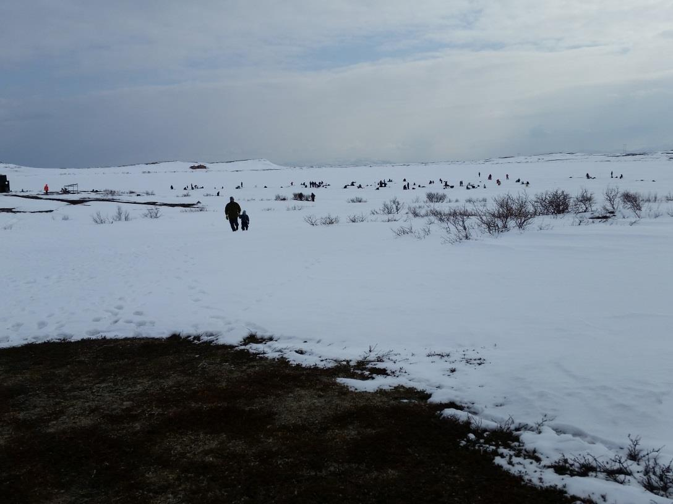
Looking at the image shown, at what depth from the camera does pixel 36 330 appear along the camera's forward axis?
7097 mm

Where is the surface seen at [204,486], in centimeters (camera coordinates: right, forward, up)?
(-84, 319, -149)

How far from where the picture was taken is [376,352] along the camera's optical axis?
19.2 feet

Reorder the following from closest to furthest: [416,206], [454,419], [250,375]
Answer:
[454,419]
[250,375]
[416,206]

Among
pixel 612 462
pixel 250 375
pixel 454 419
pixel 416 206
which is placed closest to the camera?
pixel 612 462

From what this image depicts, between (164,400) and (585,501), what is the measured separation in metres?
3.44

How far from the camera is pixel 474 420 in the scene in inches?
162

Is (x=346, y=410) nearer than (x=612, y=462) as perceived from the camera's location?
No

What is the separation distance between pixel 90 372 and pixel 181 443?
90.0 inches

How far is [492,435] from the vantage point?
3.92 m

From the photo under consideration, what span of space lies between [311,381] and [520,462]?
216 cm

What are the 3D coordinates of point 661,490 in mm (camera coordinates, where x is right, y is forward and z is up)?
(1934, 3134, -1423)

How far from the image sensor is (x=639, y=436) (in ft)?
12.2

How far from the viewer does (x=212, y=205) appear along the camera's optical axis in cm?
3150

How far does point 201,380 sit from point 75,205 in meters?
28.7

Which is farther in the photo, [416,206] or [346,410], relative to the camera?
[416,206]

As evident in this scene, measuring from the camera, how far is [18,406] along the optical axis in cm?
453

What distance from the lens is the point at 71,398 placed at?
4.73m

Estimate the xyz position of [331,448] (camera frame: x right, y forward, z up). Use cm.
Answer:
(-4, 369, -143)

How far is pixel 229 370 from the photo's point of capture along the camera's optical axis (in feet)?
17.9

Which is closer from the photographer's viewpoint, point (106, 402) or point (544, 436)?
point (544, 436)

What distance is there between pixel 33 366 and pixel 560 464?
5464 millimetres

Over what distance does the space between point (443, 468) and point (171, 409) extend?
2378 millimetres
